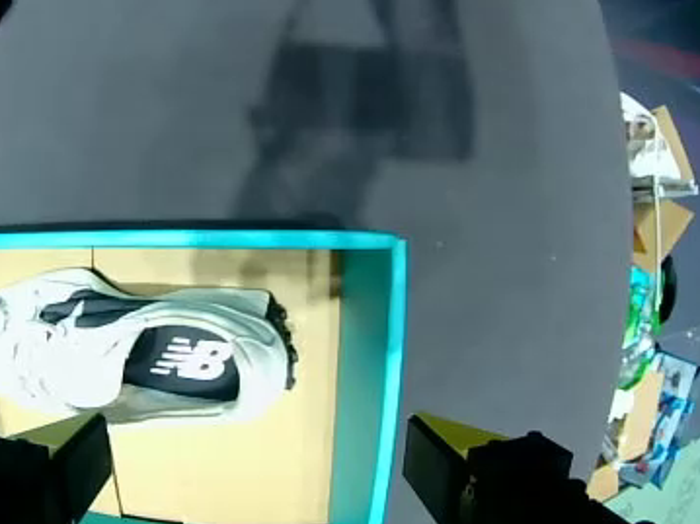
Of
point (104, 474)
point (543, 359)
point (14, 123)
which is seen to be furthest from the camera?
point (543, 359)

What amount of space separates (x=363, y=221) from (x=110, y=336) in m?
0.218

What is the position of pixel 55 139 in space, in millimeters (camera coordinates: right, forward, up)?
(-258, 289, 114)

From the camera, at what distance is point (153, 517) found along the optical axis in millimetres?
321

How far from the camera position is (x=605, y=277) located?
41.0 centimetres

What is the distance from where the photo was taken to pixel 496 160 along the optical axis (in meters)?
0.371

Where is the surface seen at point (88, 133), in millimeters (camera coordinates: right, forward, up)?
(-223, 296, 116)

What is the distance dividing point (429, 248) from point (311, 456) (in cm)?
21.7

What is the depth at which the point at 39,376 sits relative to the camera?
8.29 inches

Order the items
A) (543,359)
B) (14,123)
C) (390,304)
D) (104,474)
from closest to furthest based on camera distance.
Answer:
1. (104,474)
2. (390,304)
3. (14,123)
4. (543,359)

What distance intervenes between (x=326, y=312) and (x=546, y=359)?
247mm

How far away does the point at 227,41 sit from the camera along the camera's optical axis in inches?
12.40

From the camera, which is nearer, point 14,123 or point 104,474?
point 104,474

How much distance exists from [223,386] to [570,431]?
40.4 cm

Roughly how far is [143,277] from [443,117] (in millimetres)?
299

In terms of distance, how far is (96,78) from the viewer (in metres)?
0.293

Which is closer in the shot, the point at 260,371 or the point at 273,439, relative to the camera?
the point at 260,371

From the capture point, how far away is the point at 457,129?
0.361m

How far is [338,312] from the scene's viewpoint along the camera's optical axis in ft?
1.135

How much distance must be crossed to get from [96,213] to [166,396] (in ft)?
0.558

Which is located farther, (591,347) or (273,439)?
(591,347)

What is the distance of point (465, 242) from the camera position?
0.368 m

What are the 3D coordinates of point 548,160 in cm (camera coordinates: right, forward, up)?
(20.9, 38.4, 10.3)
